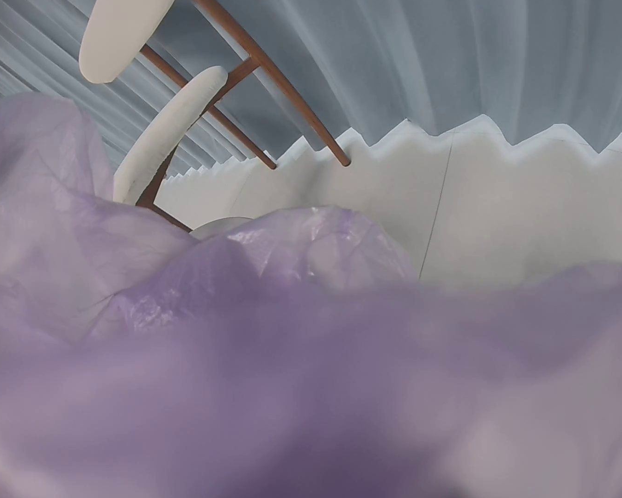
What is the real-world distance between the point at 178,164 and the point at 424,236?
147.1 centimetres

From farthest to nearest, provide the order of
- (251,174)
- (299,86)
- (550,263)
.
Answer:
1. (251,174)
2. (299,86)
3. (550,263)

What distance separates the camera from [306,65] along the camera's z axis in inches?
21.69

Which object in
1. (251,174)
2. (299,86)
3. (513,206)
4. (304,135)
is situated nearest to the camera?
(513,206)

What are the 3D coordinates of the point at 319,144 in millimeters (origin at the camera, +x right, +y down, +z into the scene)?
(21, -347, 769)

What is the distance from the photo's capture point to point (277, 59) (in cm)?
53.0

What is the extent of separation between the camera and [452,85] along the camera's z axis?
0.41 m

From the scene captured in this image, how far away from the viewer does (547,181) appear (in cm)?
35.3

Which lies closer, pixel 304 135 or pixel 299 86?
pixel 299 86

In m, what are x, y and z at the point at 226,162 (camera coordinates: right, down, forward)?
(-0.444, -0.444, 1.201)

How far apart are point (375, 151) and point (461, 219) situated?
0.34 m

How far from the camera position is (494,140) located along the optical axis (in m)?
0.46

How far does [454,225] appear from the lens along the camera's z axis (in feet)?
1.49

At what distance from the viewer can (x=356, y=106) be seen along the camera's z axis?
54.0 centimetres

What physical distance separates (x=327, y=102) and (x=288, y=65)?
153 mm

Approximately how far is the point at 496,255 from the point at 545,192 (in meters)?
0.19

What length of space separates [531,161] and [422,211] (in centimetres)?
29.5

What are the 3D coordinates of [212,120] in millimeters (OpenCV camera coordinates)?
(-383, -482, 836)

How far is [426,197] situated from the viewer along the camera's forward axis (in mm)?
517

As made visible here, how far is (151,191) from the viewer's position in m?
0.34

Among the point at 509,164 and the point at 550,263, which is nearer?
the point at 550,263

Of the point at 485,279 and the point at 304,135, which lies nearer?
the point at 485,279

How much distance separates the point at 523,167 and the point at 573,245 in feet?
0.69
